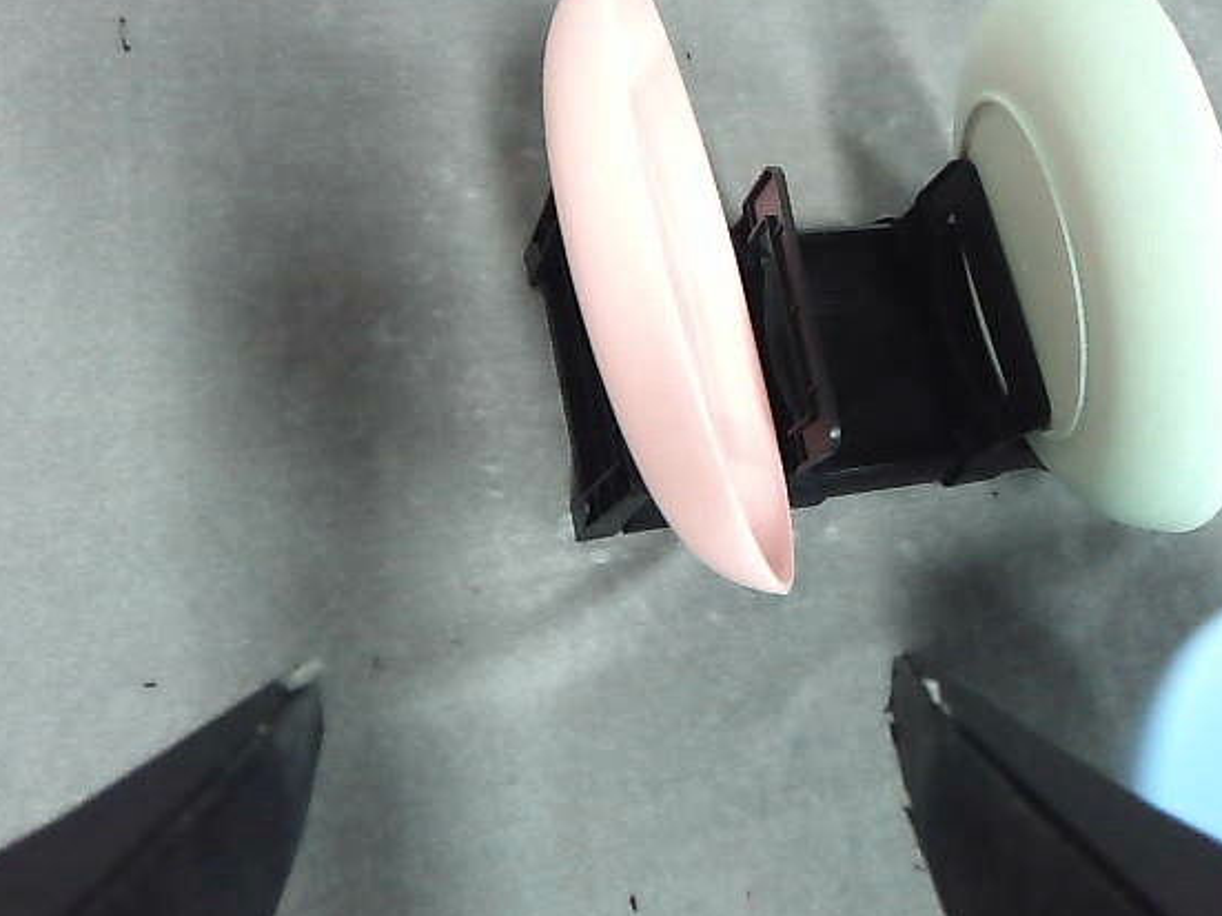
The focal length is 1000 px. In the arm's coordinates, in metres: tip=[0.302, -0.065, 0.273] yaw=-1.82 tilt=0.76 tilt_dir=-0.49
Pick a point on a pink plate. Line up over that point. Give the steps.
Pink plate: at (639, 202)
Where the gripper would land: (459, 790)
Error right in the picture ≈ 0.022 m
Error up in the picture ≈ 0.120 m
Picture right, in the arm's axes = (cos(yaw), sin(yaw)) = (cos(-1.82), sin(-1.82)) = (-0.247, -0.969)
Picture up, in the arm's axes = (-sin(yaw), cos(yaw)) = (0.969, -0.247)
Move = error right × picture right + error up × picture up = 0.022 × (-0.247, -0.969) + 0.120 × (0.969, -0.247) = (0.111, -0.051) m
New position = tip + move = (0.302, -0.065) + (0.111, -0.051) = (0.413, -0.116) m
Length of the move = √(0.111² + (-0.051)²) = 0.122 m
Lined up already (within 0.02 m)? 0.122 ≥ 0.02, so no
